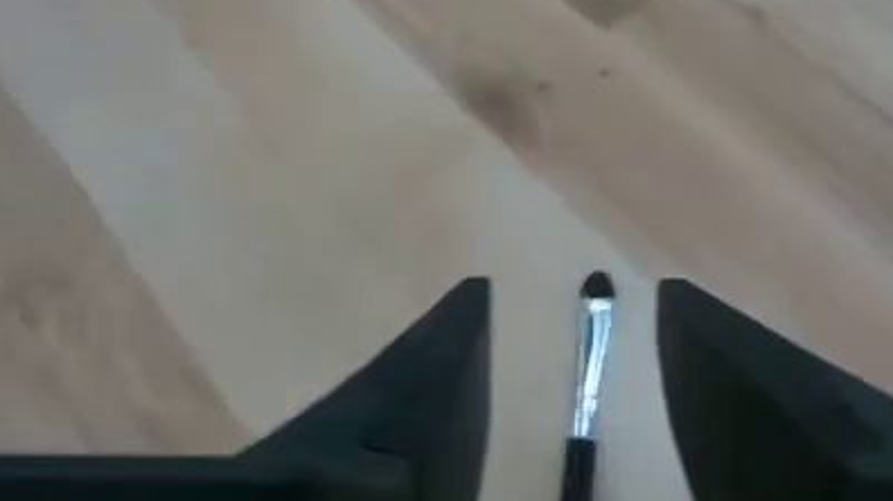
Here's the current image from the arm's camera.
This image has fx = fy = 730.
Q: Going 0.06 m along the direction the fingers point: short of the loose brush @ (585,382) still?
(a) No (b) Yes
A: a
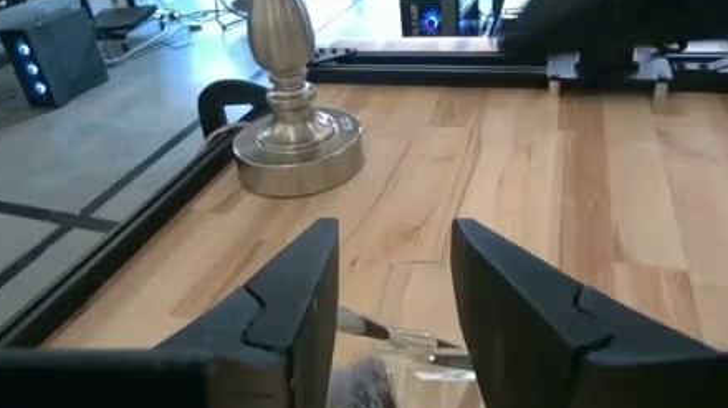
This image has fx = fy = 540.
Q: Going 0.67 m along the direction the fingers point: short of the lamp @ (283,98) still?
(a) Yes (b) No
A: b
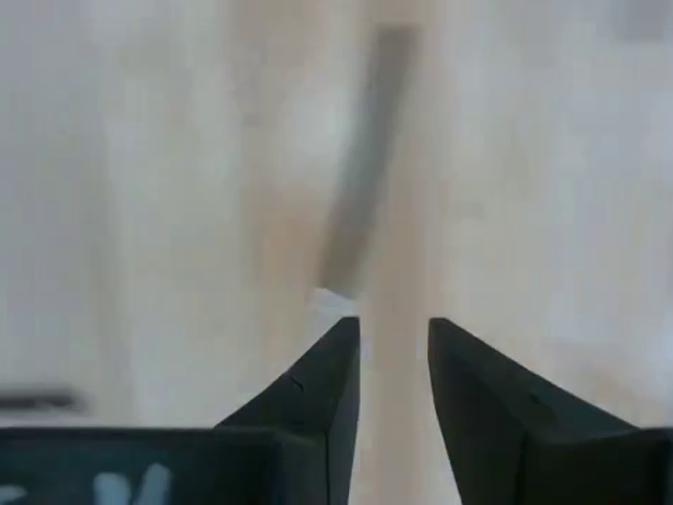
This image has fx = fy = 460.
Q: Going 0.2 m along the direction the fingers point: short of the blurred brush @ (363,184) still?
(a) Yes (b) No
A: b
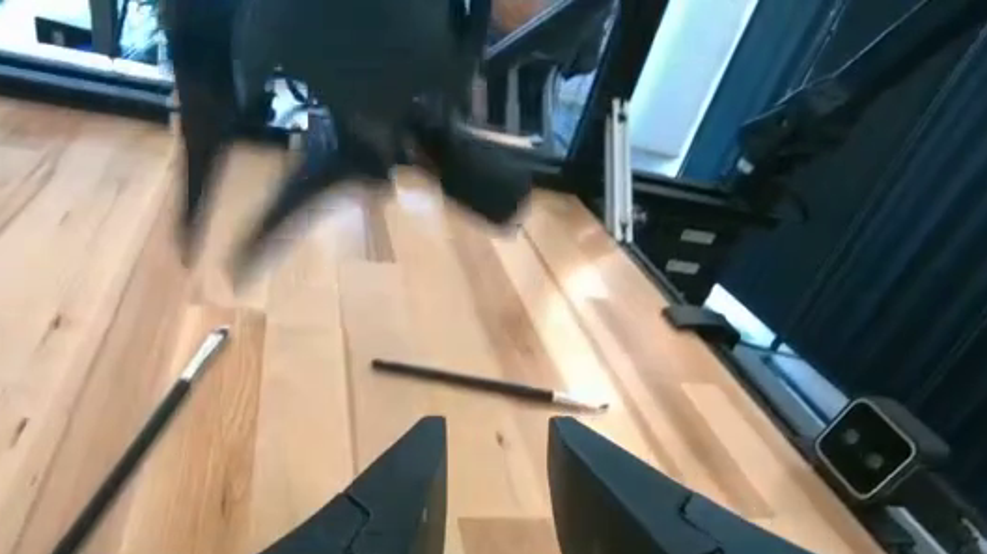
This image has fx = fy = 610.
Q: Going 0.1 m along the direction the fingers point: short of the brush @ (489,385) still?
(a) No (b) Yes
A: b
